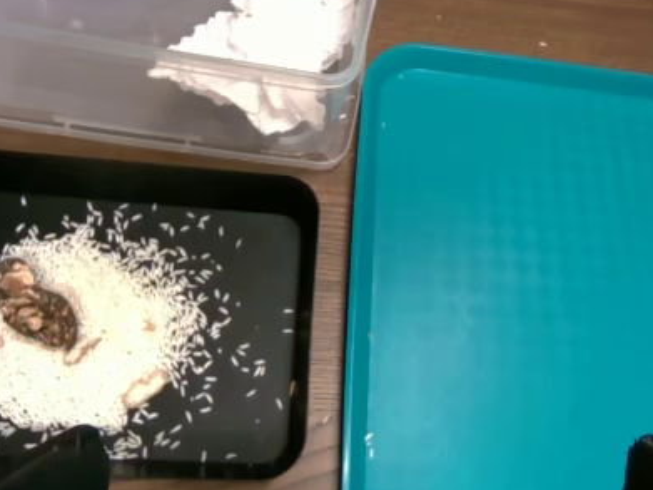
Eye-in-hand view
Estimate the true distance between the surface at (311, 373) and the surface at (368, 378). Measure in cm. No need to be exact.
Roughly 4cm in a straight line.
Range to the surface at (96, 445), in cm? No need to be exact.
The camera is 9cm from the surface at (96, 445).
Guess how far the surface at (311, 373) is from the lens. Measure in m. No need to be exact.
It's about 0.35m away.
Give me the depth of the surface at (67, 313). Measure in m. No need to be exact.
0.33m from the camera.
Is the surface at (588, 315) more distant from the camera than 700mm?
no
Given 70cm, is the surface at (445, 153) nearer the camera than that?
yes
